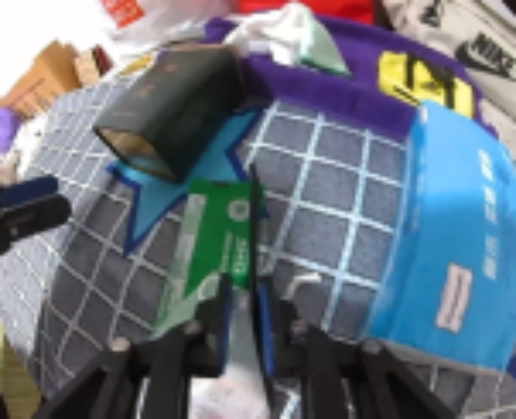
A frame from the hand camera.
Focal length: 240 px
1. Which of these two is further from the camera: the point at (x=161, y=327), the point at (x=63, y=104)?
point at (x=63, y=104)
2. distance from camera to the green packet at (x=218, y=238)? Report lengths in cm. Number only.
15
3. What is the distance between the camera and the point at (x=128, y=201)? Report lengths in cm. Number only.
18
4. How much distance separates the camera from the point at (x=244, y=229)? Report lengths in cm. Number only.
15
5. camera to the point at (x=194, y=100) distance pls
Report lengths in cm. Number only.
15
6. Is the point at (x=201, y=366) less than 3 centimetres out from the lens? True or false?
false
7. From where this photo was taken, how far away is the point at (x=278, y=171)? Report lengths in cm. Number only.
17
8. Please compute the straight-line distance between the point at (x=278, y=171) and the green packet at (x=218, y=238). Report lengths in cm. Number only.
7
